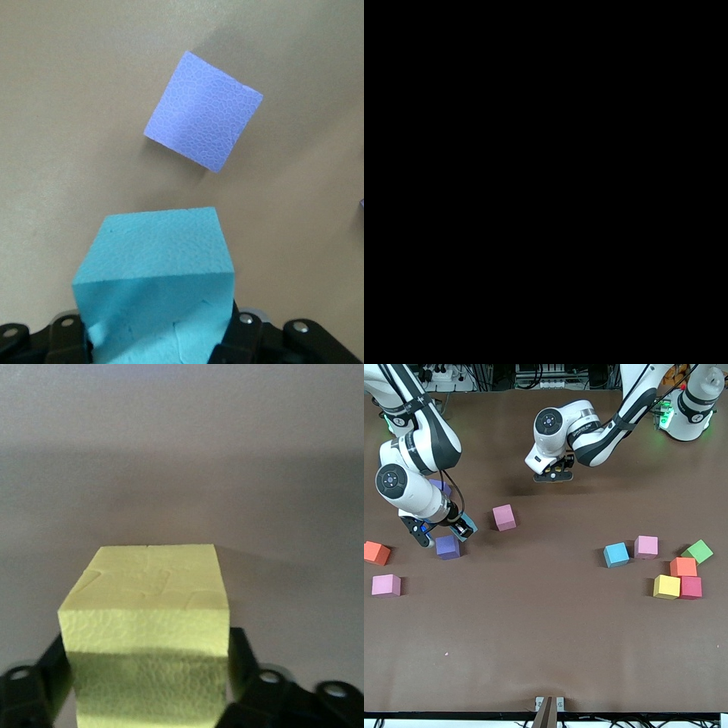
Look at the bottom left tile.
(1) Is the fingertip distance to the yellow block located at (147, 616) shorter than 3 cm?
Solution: No.
